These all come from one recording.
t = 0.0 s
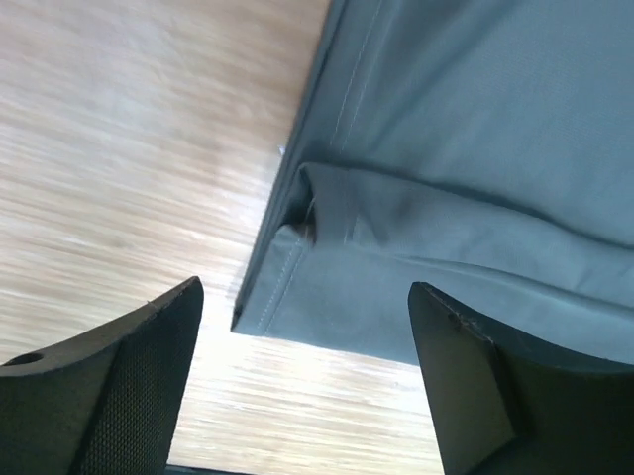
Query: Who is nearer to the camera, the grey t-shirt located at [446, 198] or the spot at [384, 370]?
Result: grey t-shirt located at [446, 198]
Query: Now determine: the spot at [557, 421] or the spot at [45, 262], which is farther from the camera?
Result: spot at [45, 262]
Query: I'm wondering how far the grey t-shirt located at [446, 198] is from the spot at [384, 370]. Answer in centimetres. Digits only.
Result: 13.7
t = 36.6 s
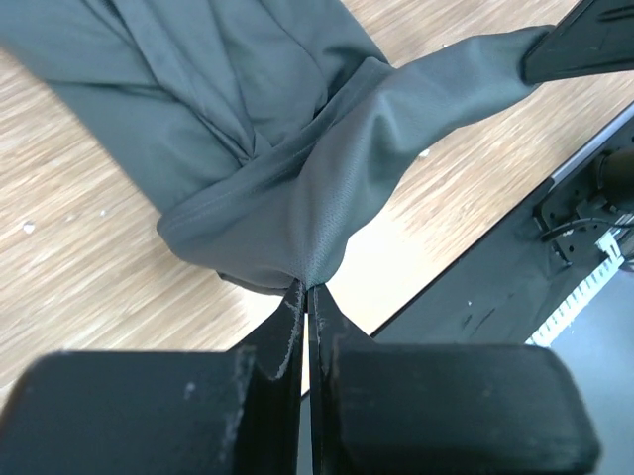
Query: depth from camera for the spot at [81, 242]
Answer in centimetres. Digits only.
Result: 25.9
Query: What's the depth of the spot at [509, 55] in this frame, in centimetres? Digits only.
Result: 19.3
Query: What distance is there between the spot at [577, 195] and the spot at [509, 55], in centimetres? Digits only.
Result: 25.0
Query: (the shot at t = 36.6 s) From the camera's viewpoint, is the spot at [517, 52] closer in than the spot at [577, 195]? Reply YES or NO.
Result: YES
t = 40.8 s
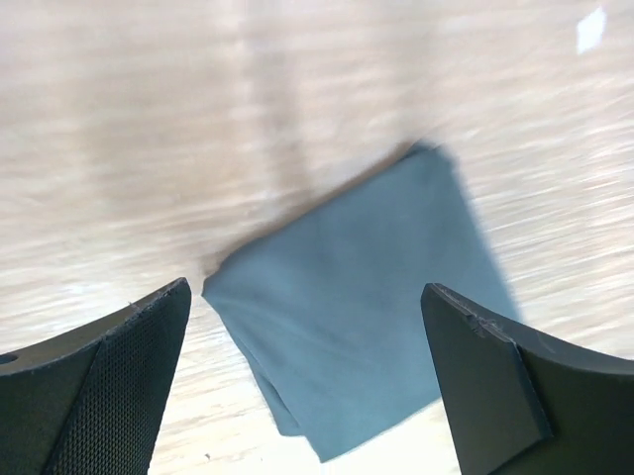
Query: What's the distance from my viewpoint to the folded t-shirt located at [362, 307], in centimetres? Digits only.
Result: 31.0
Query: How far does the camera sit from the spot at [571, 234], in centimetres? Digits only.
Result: 37.4
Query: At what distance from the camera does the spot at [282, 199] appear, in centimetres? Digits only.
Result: 30.3
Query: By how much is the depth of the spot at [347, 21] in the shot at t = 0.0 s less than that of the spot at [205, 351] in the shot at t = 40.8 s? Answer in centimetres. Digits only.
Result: 16.0
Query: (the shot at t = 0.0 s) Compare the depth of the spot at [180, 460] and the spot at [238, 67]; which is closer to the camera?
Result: spot at [238, 67]
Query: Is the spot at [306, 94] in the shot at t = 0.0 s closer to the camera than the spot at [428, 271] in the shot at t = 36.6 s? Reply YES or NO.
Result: YES
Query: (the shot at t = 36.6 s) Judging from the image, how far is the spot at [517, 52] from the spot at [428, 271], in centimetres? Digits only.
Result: 19.1
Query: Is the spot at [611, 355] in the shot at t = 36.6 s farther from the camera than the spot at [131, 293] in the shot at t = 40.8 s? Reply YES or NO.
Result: YES
